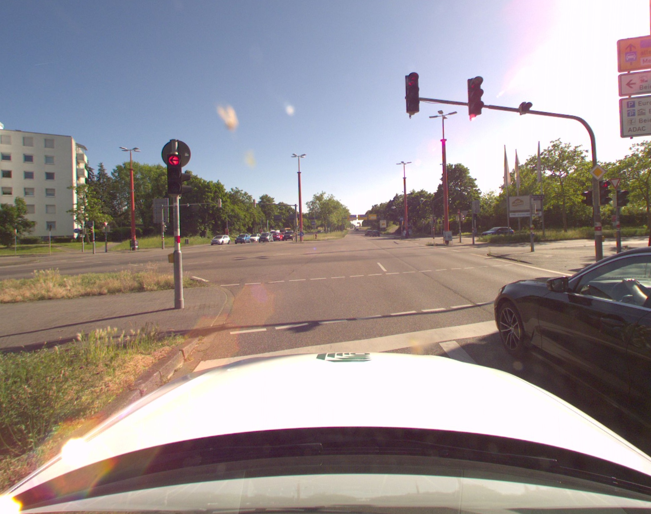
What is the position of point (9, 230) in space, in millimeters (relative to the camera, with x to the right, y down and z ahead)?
(-40712, -3597, 43989)

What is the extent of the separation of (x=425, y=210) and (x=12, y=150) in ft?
249

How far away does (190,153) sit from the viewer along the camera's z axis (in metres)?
6.93

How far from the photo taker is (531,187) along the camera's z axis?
180ft

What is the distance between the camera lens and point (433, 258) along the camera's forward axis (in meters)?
16.8

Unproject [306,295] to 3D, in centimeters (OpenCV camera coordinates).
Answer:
(-44, 91, 815)

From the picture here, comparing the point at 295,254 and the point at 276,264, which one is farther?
the point at 295,254

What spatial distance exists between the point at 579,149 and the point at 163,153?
136 ft

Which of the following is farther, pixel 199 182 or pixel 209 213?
pixel 209 213

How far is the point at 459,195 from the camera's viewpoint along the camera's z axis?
60038 mm

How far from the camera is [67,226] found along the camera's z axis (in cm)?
5830

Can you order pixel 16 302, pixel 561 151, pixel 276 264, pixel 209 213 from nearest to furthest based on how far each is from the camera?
pixel 16 302
pixel 276 264
pixel 561 151
pixel 209 213

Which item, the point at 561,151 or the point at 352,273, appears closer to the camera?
the point at 352,273

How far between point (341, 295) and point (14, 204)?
58.0m

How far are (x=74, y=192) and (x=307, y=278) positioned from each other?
67.4 m

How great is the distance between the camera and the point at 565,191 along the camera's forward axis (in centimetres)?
3502

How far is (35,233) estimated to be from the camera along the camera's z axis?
56.4 meters

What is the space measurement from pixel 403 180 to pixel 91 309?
51.5 metres

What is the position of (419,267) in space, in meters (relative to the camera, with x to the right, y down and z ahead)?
(3.93, 0.39, 13.49)

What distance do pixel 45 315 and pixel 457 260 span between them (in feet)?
49.6

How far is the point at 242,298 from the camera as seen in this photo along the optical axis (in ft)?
26.3

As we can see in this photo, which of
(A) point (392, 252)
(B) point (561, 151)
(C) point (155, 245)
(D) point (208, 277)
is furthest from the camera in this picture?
(C) point (155, 245)

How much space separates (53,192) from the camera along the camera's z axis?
57.0 metres
